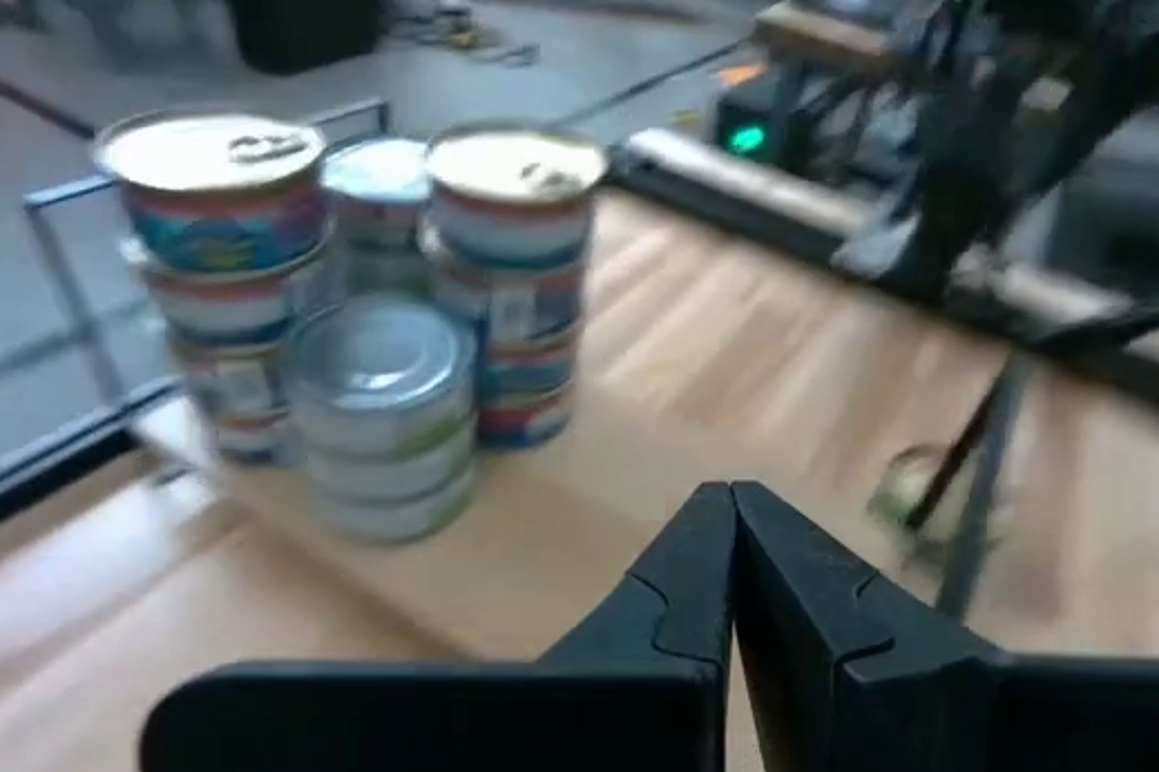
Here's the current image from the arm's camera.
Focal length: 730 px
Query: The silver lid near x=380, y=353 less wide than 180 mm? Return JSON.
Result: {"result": true}
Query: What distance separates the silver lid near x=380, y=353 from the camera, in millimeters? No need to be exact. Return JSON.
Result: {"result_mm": 329}
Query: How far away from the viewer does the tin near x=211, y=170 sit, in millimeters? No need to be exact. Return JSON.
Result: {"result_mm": 298}
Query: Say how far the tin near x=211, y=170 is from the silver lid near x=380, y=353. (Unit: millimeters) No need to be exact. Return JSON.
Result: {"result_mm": 100}
